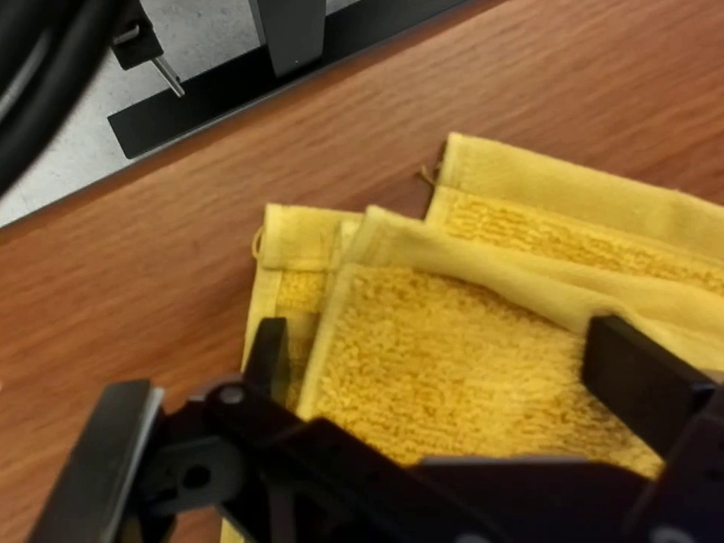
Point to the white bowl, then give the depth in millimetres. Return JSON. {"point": null, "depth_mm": null}
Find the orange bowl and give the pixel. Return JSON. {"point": null}
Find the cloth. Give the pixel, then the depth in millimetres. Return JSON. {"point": [458, 354], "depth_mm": 159}
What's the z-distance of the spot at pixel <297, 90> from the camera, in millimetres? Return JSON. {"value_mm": 156}
